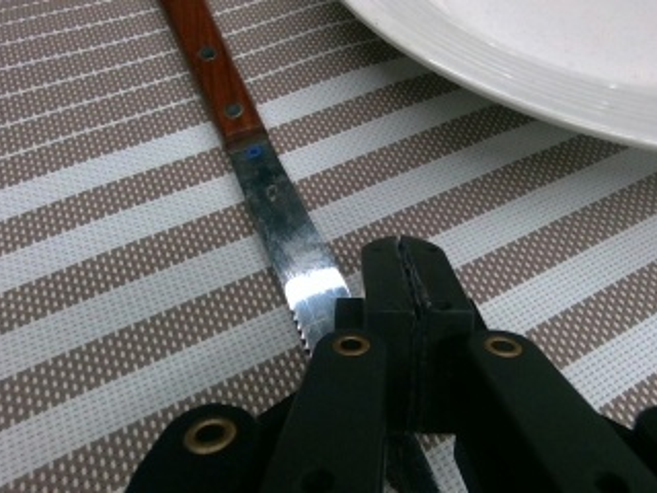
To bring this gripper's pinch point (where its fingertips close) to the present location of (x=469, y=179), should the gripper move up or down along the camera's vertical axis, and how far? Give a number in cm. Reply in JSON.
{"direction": "up", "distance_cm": 2.8}

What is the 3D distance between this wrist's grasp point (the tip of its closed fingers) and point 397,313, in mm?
39

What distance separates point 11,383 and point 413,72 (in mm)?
145

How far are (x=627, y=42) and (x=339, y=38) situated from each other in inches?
4.13

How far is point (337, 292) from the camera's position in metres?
0.097

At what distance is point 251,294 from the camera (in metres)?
0.117

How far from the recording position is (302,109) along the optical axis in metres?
0.146

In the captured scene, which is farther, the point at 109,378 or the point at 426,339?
the point at 109,378

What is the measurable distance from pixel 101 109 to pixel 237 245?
0.069 m

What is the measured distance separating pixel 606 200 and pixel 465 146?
4.5cm

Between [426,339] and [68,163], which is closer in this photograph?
[426,339]

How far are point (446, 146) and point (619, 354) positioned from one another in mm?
75

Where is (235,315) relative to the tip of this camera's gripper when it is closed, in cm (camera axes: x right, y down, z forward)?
(-4.1, 1.0, 0.2)

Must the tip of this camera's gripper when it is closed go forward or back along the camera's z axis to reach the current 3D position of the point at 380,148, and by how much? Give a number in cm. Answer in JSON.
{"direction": "forward", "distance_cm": 2.5}

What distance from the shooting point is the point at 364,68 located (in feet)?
0.505

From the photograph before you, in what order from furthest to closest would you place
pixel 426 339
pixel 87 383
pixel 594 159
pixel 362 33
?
pixel 362 33 > pixel 594 159 > pixel 87 383 > pixel 426 339

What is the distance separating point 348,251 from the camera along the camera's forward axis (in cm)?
12.2

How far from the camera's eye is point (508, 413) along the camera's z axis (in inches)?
2.20

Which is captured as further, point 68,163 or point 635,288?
point 68,163

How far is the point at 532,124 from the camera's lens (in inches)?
5.57

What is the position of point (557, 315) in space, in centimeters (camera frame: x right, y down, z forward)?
(6.0, 1.8, 11.2)

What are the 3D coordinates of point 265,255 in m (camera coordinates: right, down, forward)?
(-0.017, 0.003, 0.122)

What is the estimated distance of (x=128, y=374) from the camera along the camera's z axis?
10.9 centimetres

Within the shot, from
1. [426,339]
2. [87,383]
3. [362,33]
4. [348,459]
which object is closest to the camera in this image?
[348,459]

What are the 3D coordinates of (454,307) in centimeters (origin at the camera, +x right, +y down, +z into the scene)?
(2.1, 1.0, 7.4)

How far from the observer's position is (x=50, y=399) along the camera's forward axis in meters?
0.107
